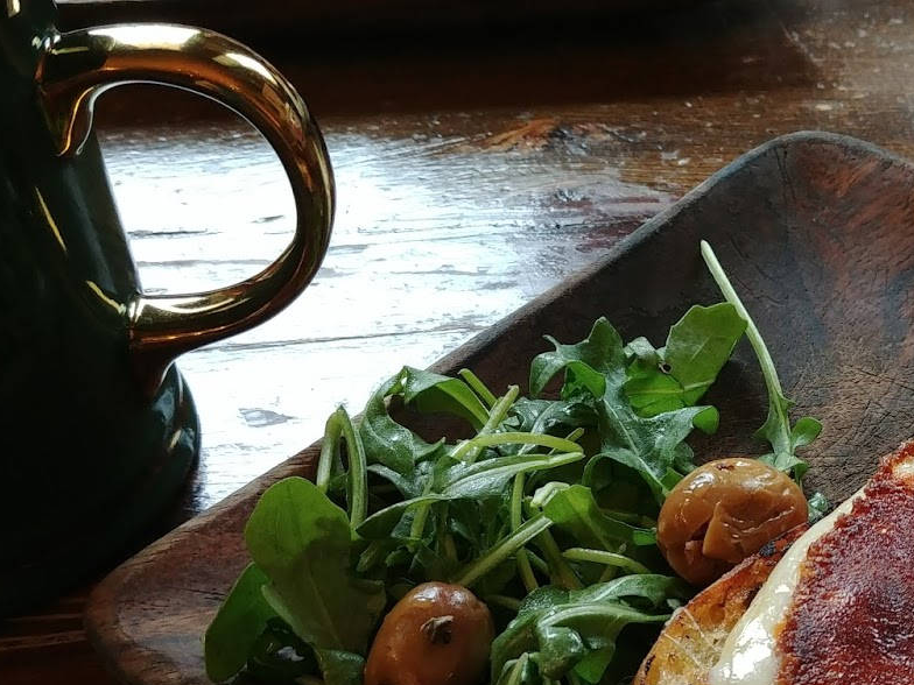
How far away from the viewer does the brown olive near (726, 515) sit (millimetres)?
361 mm

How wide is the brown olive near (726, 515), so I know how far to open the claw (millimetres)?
16 mm

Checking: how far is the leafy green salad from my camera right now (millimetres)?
369 mm

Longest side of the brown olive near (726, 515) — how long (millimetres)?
24 mm

